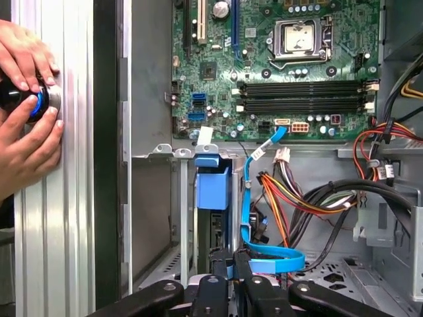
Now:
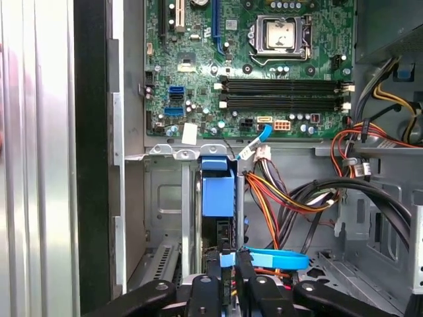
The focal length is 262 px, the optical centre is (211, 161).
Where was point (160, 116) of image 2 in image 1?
[184, 121]
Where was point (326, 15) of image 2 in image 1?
[348, 14]
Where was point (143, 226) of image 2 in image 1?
[168, 221]
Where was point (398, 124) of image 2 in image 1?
out of view
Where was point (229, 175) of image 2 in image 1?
[222, 172]
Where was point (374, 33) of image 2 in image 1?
[401, 27]
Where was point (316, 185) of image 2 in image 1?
[331, 187]
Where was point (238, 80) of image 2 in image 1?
[256, 85]
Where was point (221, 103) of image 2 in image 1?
[238, 107]
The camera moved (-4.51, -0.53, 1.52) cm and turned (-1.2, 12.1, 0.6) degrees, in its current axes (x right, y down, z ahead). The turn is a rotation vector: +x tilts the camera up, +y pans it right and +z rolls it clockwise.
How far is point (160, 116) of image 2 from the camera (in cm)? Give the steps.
Same point in image 1: (184, 121)
Lens distortion: small
Corrected for the turn = (184, 121) rotated by (1.2, -12.1, -0.6) degrees = (125, 114)
Parallax in x = 125 − 160 = -35 px
Pixels from centre = 125 − 211 = -86 px
Depth = (focal length × move right − pixels from centre × move ahead) / parallax = (262 × (-4.51) − (-86) × 1.52) / (-35) = (-1181.62 − (-130.72)) / (-35) = -1050.9 / (-35) = 30.0 cm
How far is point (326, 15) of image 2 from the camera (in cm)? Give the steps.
Same point in image 1: (348, 14)
Lens distortion: small
Corrected for the turn = (348, 14) rotated by (1.2, -12.1, -0.6) degrees = (283, 18)
Parallax in x = 283 − 326 = -43 px
Pixels from centre = 283 − 211 = 72 px
Depth = (focal length × move right − pixels from centre × move ahead) / parallax = (262 × (-4.51) − 72 × 1.52) / (-43) = (-1181.62 − 109.44) / (-43) = -1291.06 / (-43) = 30.0 cm
